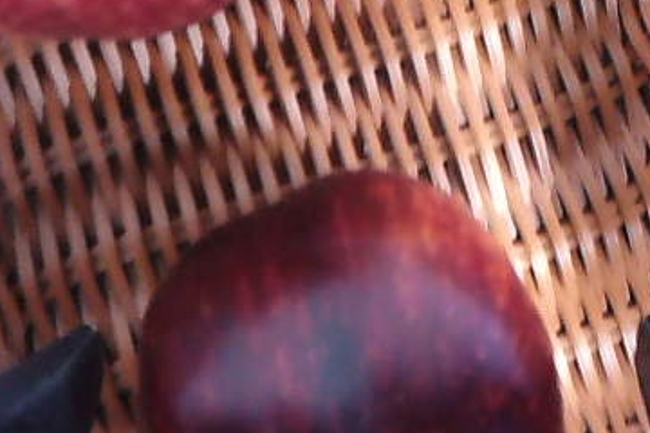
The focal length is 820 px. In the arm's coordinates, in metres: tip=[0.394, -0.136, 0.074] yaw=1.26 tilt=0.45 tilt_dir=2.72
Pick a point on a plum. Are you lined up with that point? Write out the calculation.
Plum: pixel (351, 379)
Going straight down, the gripper lands at: (379, 343)
Offset right in the image: about -0.005 m
Offset up in the image: about -0.001 m
Image right, in the arm's axes = (cos(yaw), sin(yaw)) = (cos(1.26), sin(1.26)) = (0.306, 0.952)
Image up, in the arm's axes = (-sin(yaw), cos(yaw)) = (-0.952, 0.306)
Move = offset right * image right + offset up * image up = -0.005 * (0.306, 0.952) + (-0.001) * (-0.952, 0.306) = (-0.001, -0.005) m
Goal = tip + move = (0.394, -0.136) + (-0.001, -0.005) = (0.393, -0.141) m
Length of the move = sqrt((-0.001)^2 + (-0.005)^2) = 0.005 m
Lined up (within 0.02 m)? 0.005 < 0.02, so yes
